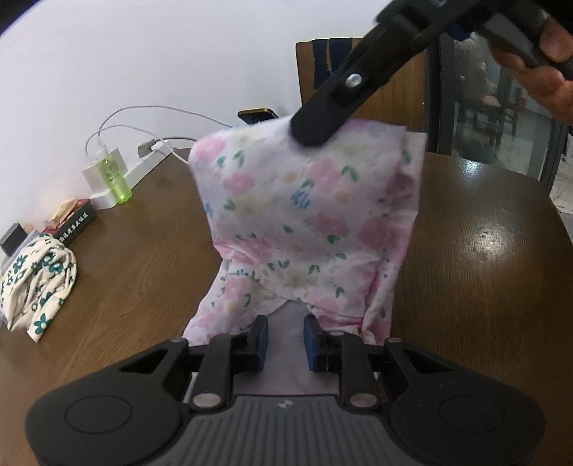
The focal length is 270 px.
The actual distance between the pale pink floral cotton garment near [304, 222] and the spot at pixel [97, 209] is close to 47.7 cm.
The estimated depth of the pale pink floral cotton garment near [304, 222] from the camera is 13.4 cm.
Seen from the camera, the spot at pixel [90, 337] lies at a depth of 20.1 cm.
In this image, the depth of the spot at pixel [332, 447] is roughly 4.3 cm.
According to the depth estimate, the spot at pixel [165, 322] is 20.1 cm from the camera.
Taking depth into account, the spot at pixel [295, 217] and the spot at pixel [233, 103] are 81.1 cm apart.
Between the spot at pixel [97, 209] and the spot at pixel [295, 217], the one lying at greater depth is the spot at pixel [97, 209].
